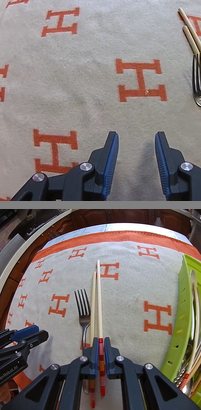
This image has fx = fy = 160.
How far does pixel <48, 95> lie from the point of view of this shot (cm)? Number only.
Answer: 15.6
How far is pixel <87, 184> from where the picture was taken (cm)? Number only.
Answer: 7.6
Tell me if pixel <143, 61> is nearer to the camera than 8.5 centimetres. Write 1 for yes and 0 for no.
Answer: 0
Given pixel <178, 51> and pixel <31, 18>, return the one closer to the camera.
Answer: pixel <178, 51>
Tell me how far it is between pixel <31, 18> and pixel <178, 51>. I need it in cm. Number only.
Answer: 19.5
